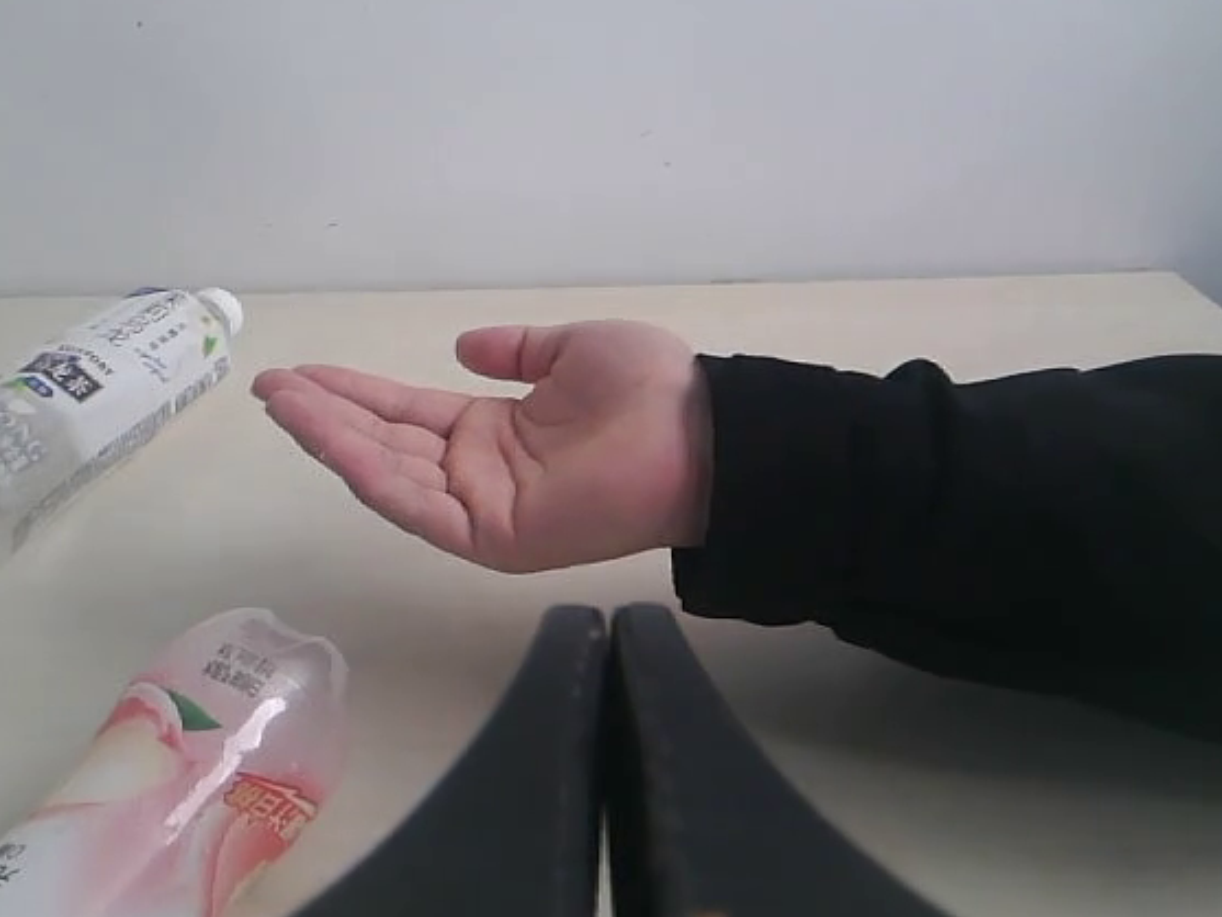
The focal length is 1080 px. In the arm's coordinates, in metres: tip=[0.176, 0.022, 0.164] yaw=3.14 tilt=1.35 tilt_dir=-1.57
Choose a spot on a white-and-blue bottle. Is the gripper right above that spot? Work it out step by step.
White-and-blue bottle: at (69, 415)
Where the gripper would land: below the picture
Error right in the picture ≈ -0.219 m
Error up in the picture ≈ 0.294 m
Picture right, in the arm's axes = (cos(yaw), sin(yaw)) = (cos(3.14), sin(3.14)) = (-1.000, 0.002)
Picture up, in the arm's axes = (-sin(yaw), cos(yaw)) = (-0.002, -1.000)
Move = error right · picture right + error up · picture up = -0.219 · (-1.000, 0.002) + 0.294 · (-0.002, -1.000) = (0.218, -0.294) m
Target = tip + move = (0.176, 0.022) + (0.218, -0.294) = (0.394, -0.272) m
Length of the move = √(0.218² + (-0.294)²) = 0.366 m
Lined up (within 0.02 m)? 0.366 ≥ 0.02, so no
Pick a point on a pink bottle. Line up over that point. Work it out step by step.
Pink bottle: at (156, 788)
Where the gripper would land: below the picture
Error right in the picture ≈ -0.106 m
Error up in the picture ≈ 0.086 m
Picture right, in the arm's axes = (cos(yaw), sin(yaw)) = (cos(3.14), sin(3.14)) = (-1.000, 0.002)
Picture up, in the arm's axes = (-sin(yaw), cos(yaw)) = (-0.002, -1.000)
Move = error right · picture right + error up · picture up = -0.106 · (-1.000, 0.002) + 0.086 · (-0.002, -1.000) = (0.106, -0.086) m
Target = tip + move = (0.176, 0.022) + (0.106, -0.086) = (0.282, -0.064) m
Length of the move = √(0.106² + (-0.086)²) = 0.136 m
Lined up before moving (within 0.02 m)? 0.136 ≥ 0.02, so no
